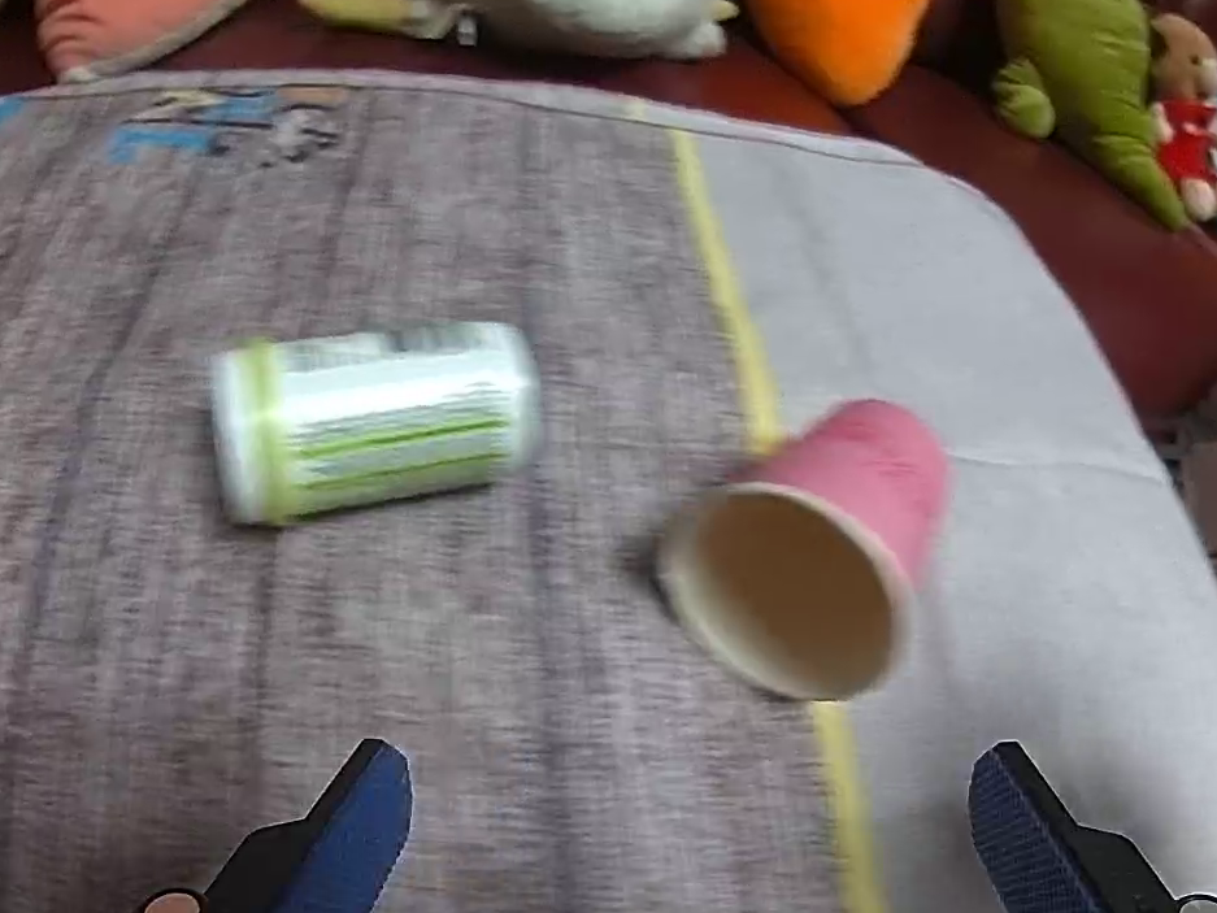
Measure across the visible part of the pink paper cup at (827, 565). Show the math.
True size ≈ 9.3 cm
Opposite edges: (699, 646), (950, 489)
Size in pixels = √((950 - 699)² + (646 - 489)²) = 296 px
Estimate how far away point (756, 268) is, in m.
0.359
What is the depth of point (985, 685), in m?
0.269
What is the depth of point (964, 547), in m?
0.300
